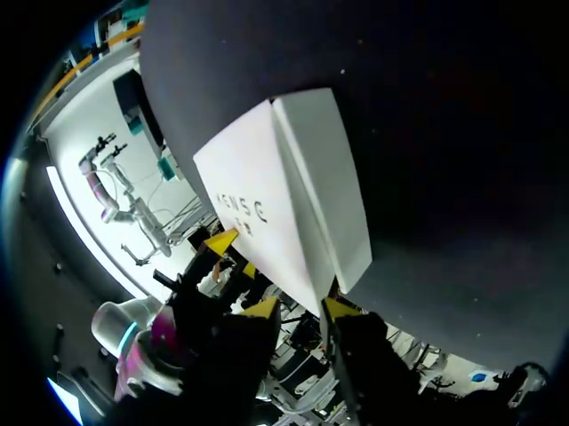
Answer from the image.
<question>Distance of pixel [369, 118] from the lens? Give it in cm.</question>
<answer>~7.8 centimetres</answer>
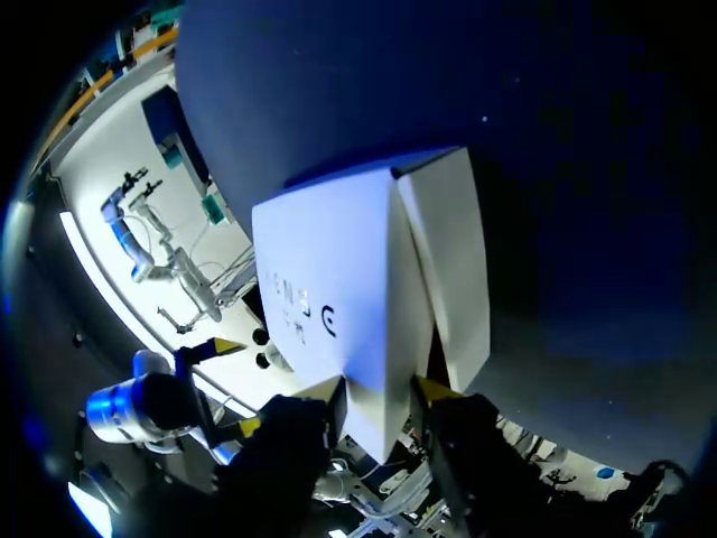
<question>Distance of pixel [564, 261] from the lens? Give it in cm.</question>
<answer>~7.1 centimetres</answer>
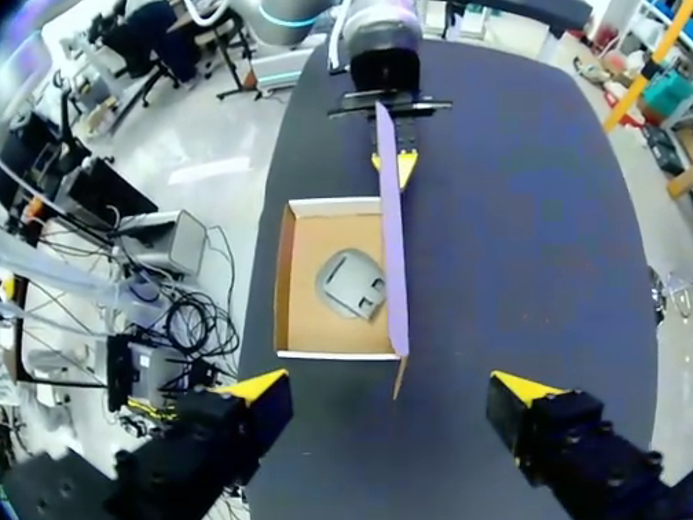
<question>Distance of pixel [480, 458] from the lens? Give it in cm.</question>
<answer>~27.8 centimetres</answer>
